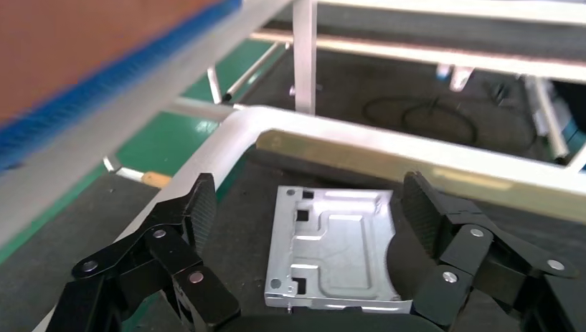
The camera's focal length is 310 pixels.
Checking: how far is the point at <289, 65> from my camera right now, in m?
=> 1.422m
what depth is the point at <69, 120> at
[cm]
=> 10.9cm
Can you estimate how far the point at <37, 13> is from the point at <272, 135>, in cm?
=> 32.5cm
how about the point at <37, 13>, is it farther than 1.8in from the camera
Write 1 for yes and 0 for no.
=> 1
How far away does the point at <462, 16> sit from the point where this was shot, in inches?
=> 27.5in
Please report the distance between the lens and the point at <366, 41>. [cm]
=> 73.3cm
